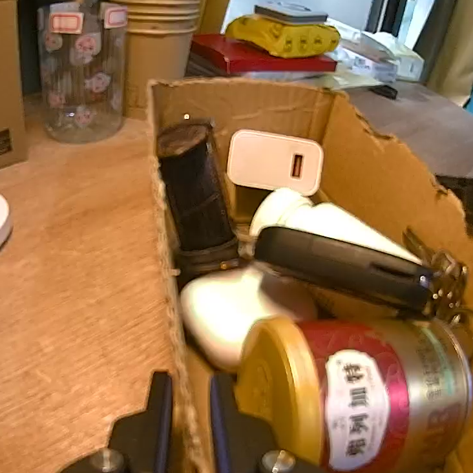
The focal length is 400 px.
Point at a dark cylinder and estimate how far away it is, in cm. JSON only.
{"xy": [196, 199], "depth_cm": 14.1}
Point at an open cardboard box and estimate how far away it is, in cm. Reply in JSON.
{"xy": [377, 173], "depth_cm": 19.1}
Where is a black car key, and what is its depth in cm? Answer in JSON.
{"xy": [344, 263], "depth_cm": 12.1}
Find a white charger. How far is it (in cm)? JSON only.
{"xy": [273, 163], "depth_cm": 18.9}
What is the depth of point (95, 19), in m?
0.214
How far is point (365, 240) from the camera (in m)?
0.151
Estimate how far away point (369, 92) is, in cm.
45.4
